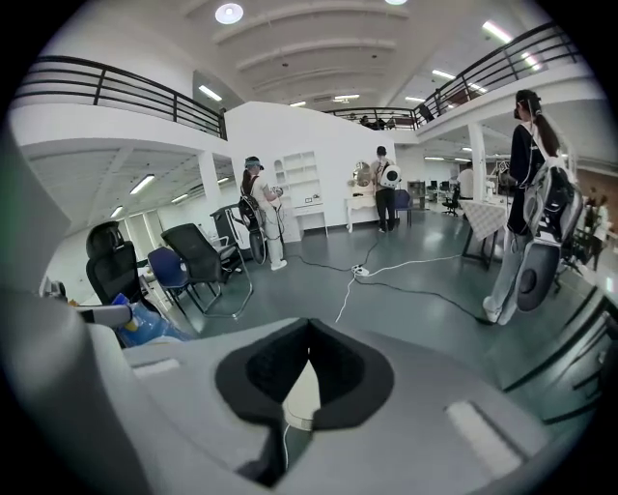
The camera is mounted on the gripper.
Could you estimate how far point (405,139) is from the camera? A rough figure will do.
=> Looks like 395 cm.
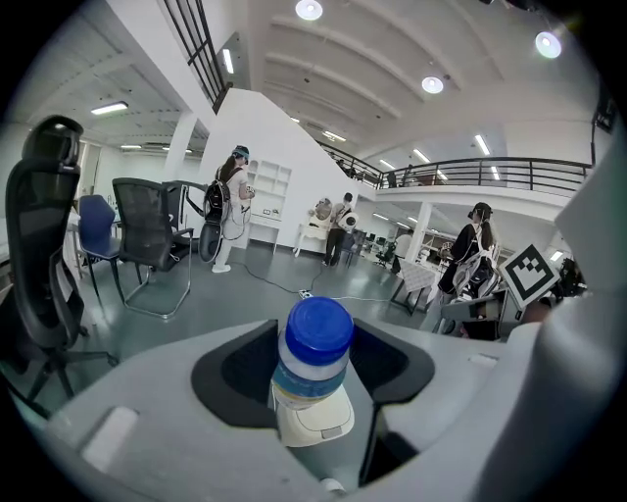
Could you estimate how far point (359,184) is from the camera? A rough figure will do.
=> Looks like 561 cm.
